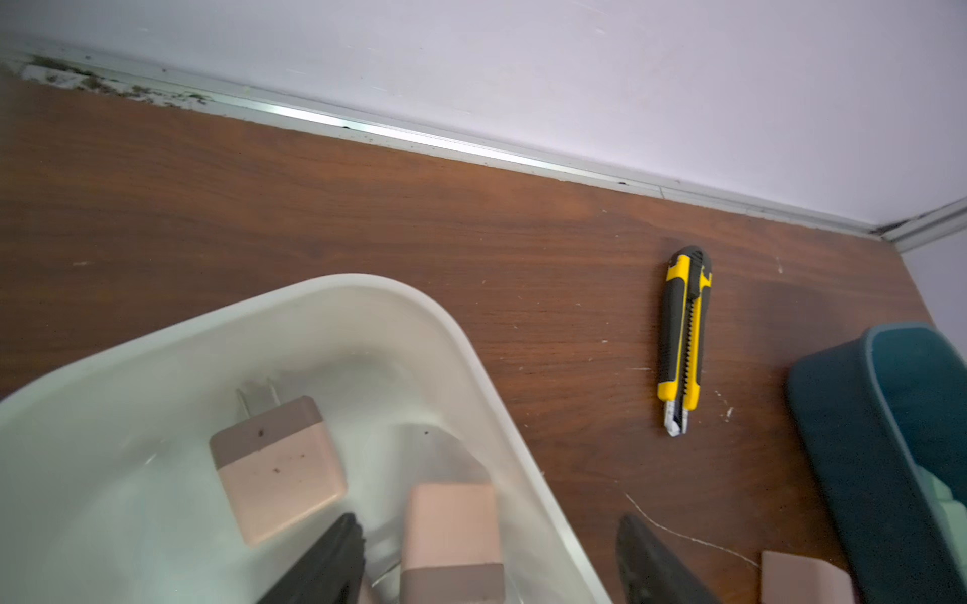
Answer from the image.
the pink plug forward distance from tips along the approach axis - 1.3 inches.
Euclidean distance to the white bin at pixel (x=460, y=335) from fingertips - 2.7 inches.
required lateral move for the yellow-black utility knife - Right.
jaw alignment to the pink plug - 0.6 inches to the left; 2.3 inches down.
